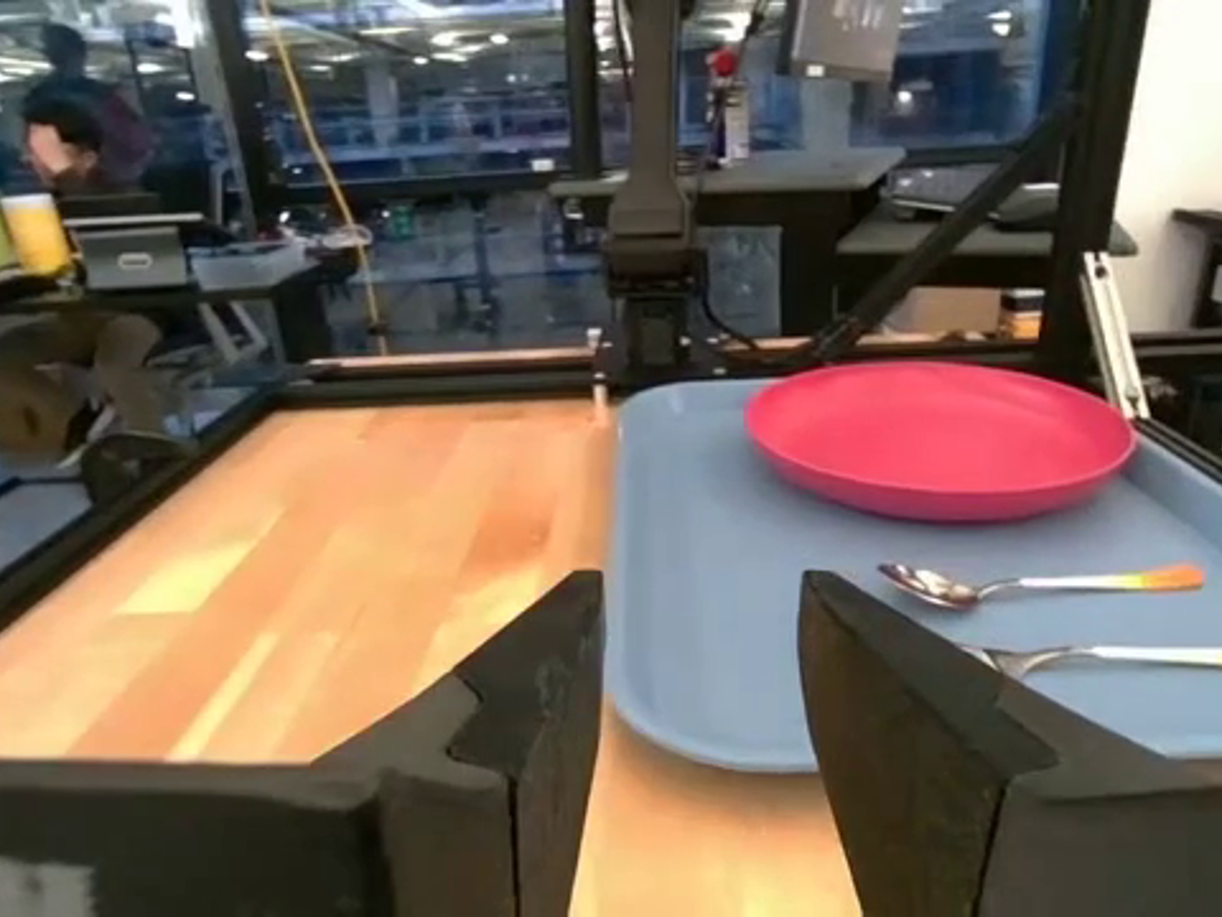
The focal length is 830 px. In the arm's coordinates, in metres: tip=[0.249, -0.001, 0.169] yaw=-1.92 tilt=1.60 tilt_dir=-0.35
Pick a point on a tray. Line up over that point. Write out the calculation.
Tray: at (693, 638)
Where the gripper would land: below the picture
Gap right in the picture ≈ 0.017 m
Gap up in the picture ≈ 0.256 m
Picture right, in the arm's axes = (cos(yaw), sin(yaw)) = (cos(-1.92), sin(-1.92)) = (-0.342, -0.940)
Picture up, in the arm's axes = (-sin(yaw), cos(yaw)) = (0.940, -0.342)
Move = gap right × picture right + gap up × picture up = 0.017 × (-0.342, -0.940) + 0.256 × (0.940, -0.342) = (0.235, -0.104) m
Target = tip + move = (0.249, -0.001) + (0.235, -0.104) = (0.484, -0.105) m
Distance to move = √(0.235² + (-0.104)²) = 0.257 m
Lined up before moving (within 0.02 m)? 0.257 ≥ 0.02, so no
